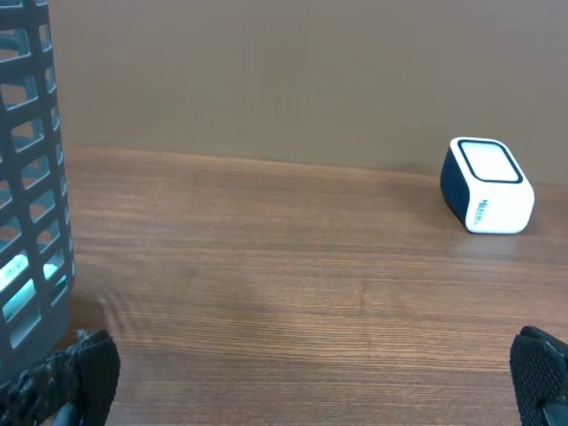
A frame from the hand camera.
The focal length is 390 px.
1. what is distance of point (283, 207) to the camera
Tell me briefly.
Approximately 50.6cm.
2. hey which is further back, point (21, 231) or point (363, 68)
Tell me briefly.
Point (363, 68).
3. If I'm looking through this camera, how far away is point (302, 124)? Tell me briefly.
Estimated at 59.9cm.
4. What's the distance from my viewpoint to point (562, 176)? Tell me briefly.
About 61.4cm from the camera.
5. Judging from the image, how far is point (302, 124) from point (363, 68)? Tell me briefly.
Somewhere around 12.4cm.
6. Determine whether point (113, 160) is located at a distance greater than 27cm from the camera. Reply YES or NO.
YES
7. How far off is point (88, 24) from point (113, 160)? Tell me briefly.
Close to 18.6cm.
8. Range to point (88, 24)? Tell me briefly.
54.2cm.
